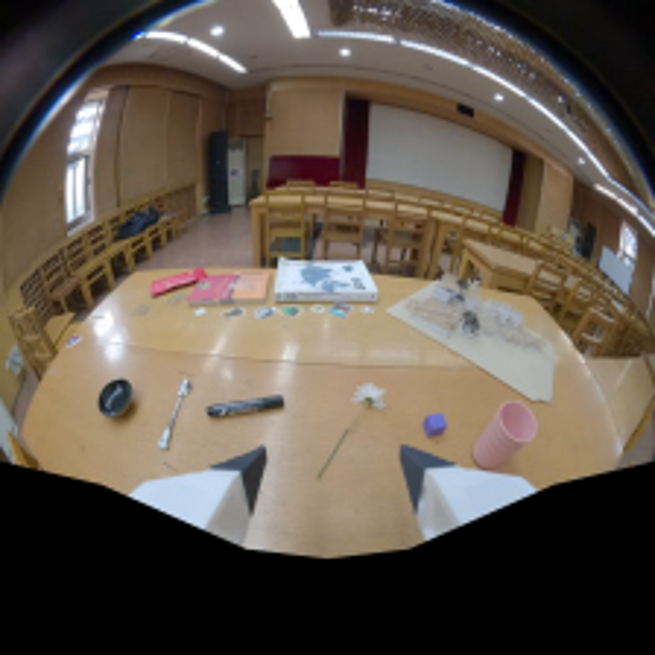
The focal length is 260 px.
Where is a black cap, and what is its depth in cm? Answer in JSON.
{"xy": [118, 396], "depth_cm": 35.8}
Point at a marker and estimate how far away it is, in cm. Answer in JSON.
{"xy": [244, 407], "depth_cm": 39.5}
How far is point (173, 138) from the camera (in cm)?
288.4
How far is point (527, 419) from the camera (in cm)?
30.4
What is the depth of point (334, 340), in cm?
57.0
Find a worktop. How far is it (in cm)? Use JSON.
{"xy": [308, 372], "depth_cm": 48.9}
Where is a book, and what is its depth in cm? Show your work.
Location: (326, 282)
Edge pixels: (276, 279), (372, 279)
Apparent size = 372 - 276 = 96 px
Physical size ≈ 28.7 cm
Depth = focal length * physical size / apparent size = 260 * 28.7 / 96 = 77.7 cm
